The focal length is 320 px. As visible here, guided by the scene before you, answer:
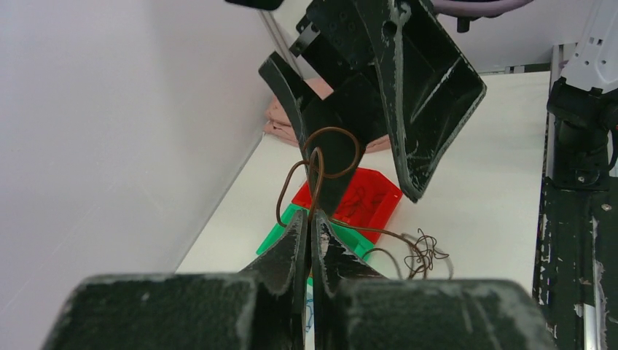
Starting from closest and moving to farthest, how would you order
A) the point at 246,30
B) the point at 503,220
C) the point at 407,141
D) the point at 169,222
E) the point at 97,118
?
the point at 407,141 → the point at 503,220 → the point at 97,118 → the point at 169,222 → the point at 246,30

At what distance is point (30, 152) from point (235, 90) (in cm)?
49.1

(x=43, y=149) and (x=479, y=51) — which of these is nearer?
(x=43, y=149)

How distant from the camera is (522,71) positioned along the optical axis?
741 millimetres

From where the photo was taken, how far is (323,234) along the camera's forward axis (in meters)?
0.108

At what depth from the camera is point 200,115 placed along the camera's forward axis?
31.81 inches

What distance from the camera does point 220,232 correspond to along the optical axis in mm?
780

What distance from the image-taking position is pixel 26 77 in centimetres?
52.6

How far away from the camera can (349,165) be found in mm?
226

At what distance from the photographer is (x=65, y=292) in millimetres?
594

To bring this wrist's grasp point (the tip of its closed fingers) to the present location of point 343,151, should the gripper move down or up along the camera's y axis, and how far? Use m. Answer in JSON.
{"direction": "up", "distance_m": 0.037}

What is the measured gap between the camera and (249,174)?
87.9 centimetres

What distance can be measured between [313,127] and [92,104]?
59.0cm

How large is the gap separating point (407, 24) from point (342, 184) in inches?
4.14

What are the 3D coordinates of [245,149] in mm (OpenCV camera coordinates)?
(-207, -82, 949)

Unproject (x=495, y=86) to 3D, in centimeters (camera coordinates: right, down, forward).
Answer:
(41.5, -20.6, 71.7)

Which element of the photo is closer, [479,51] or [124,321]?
[124,321]

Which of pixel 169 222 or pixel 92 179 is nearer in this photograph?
pixel 92 179

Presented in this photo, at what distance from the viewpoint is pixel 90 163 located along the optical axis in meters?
0.612

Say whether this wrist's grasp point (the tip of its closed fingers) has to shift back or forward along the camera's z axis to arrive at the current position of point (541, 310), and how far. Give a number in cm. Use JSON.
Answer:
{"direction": "forward", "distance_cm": 28.1}

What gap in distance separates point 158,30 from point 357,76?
2.208 ft

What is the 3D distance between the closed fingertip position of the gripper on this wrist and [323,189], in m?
0.061

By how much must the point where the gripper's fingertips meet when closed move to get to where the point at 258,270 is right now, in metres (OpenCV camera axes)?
(-0.012, 0.005, -0.070)

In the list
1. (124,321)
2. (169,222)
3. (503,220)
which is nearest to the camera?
(124,321)

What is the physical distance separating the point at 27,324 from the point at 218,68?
26.44 inches

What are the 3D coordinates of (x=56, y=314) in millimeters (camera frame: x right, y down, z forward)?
(-483, 259, 586)

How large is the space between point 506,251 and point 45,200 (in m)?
0.792
